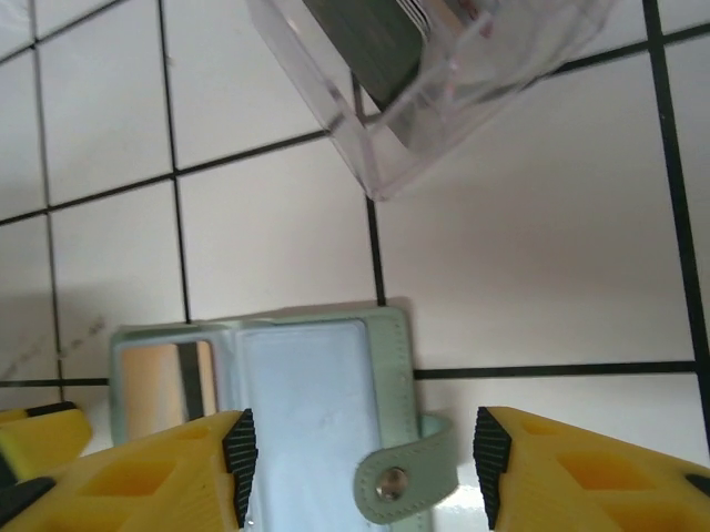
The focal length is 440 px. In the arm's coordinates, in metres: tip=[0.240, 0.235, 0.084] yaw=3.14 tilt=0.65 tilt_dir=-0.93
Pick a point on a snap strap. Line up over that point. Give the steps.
Snap strap: pixel (404, 482)
Going straight down, the gripper lands at: (447, 371)
Offset right in the picture ≈ -0.006 m
Offset up in the picture ≈ -0.028 m
Picture right, in the arm's axes = (cos(yaw), sin(yaw)) = (cos(3.14), sin(3.14)) = (-1.000, 0.002)
Picture up, in the arm's axes = (-sin(yaw), cos(yaw)) = (-0.002, -1.000)
Move = offset right × picture right + offset up × picture up = -0.006 × (-1.000, 0.002) + (-0.028) × (-0.002, -1.000) = (0.006, 0.028) m
Goal = tip + move = (0.240, 0.235) + (0.006, 0.028) = (0.246, 0.263) m
Length of the move = √(0.006² + 0.028²) = 0.029 m
Lined up before the move (within 0.02 m)? 0.029 ≥ 0.02, so no
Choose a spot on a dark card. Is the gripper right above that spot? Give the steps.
Dark card: pixel (367, 44)
Going straight down, the gripper lands at: (447, 371)
Offset right in the picture ≈ -0.024 m
Offset up in the picture ≈ 0.125 m
Picture right, in the arm's axes = (cos(yaw), sin(yaw)) = (cos(3.14), sin(3.14)) = (-1.000, 0.002)
Picture up, in the arm's axes = (-sin(yaw), cos(yaw)) = (-0.002, -1.000)
Move = offset right × picture right + offset up × picture up = -0.024 × (-1.000, 0.002) + 0.125 × (-0.002, -1.000) = (0.024, -0.125) m
Goal = tip + move = (0.240, 0.235) + (0.024, -0.125) = (0.264, 0.110) m
Length of the move = √(0.024² + (-0.125)²) = 0.127 m
Lined up (within 0.02 m)? 0.127 ≥ 0.02, so no
